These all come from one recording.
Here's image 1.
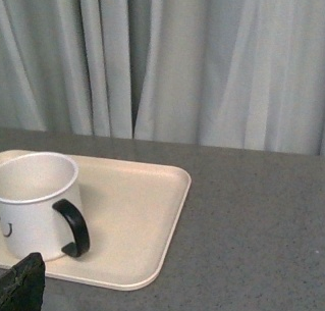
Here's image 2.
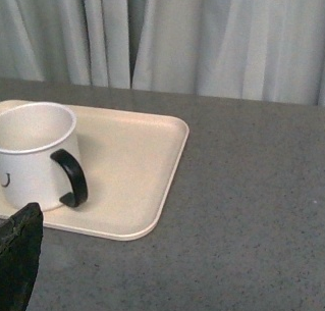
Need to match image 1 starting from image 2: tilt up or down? up
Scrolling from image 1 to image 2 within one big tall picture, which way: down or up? down
